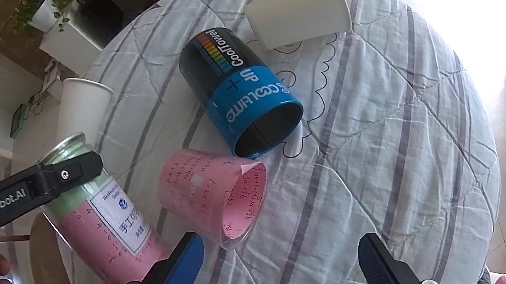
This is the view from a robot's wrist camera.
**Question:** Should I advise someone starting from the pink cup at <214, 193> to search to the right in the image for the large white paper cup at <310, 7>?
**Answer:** yes

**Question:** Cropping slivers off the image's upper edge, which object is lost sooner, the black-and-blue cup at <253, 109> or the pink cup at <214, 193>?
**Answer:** the black-and-blue cup

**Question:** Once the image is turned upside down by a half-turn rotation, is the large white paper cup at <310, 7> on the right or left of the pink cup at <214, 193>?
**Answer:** left

